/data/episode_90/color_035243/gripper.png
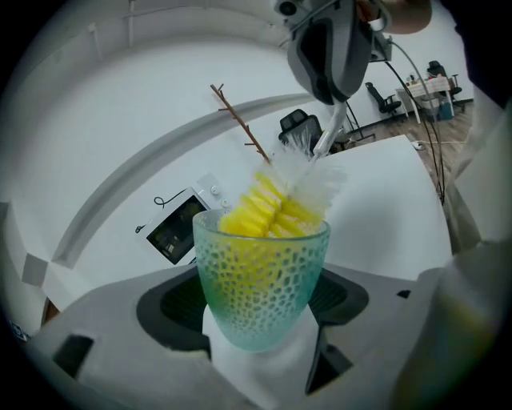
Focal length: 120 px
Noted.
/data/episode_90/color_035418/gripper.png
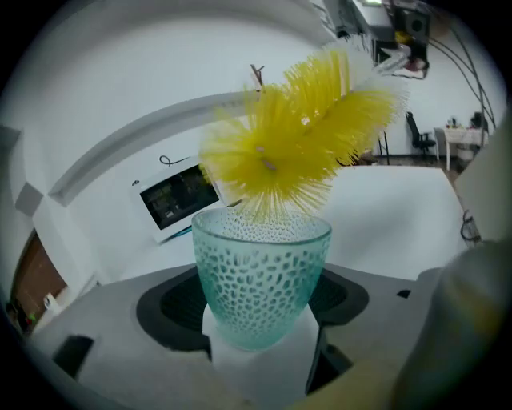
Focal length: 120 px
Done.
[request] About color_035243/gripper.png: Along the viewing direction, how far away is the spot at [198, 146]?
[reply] 91.5 cm
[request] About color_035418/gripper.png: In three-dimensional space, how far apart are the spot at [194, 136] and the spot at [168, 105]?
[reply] 28.9 cm
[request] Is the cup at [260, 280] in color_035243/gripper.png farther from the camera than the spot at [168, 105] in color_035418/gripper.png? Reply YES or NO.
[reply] NO
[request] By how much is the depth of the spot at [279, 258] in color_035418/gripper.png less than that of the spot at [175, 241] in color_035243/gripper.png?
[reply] 37.9 cm
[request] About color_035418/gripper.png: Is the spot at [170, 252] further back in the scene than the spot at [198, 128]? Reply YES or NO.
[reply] NO
